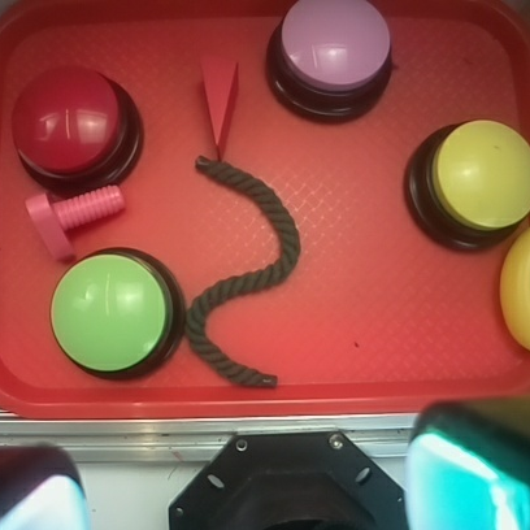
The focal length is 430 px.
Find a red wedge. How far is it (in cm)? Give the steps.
Pixel: (220, 100)
Opposite edges: (219, 57), (219, 155)
Apparent size = 155 - 57 = 98 px
Real size ≈ 6.2 cm
Distance = focal length · real size / apparent size = 430 · 6.2 / 98 = 27.2 cm
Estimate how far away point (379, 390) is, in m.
0.281
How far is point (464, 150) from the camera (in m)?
0.258
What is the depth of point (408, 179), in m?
0.285
